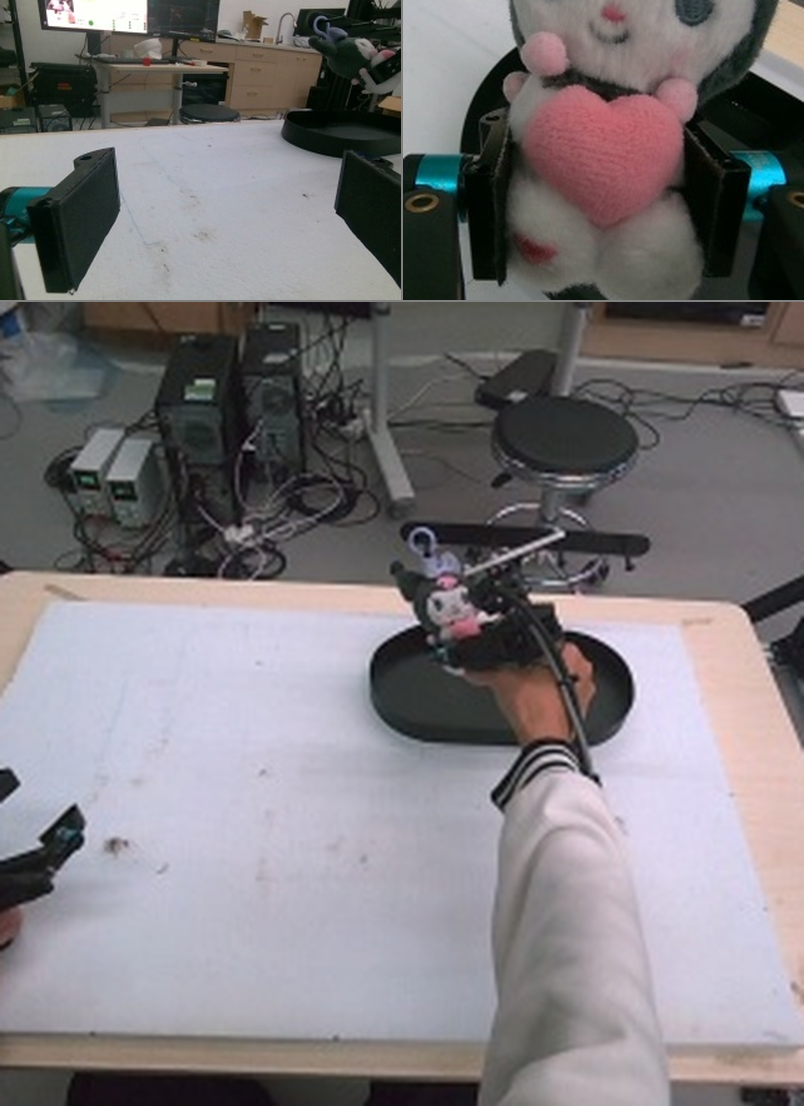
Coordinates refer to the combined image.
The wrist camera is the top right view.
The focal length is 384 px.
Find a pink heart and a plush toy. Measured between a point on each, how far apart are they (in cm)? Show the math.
Pink heart: at (604, 151), depth ≈ 7.4 cm
Plush toy: at (621, 101), depth ≈ 8.0 cm
Difference in the image plane ≈ 1.1 cm
Depth difference = 8.0 - 7.4 = 0.6 cm
Straight-line distance = √(difference in the image plane² + depth difference²) = √(1.1² + 0.6²) = 1.3 cm
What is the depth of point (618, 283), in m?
0.08
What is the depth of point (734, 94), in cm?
22.1
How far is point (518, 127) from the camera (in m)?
0.09
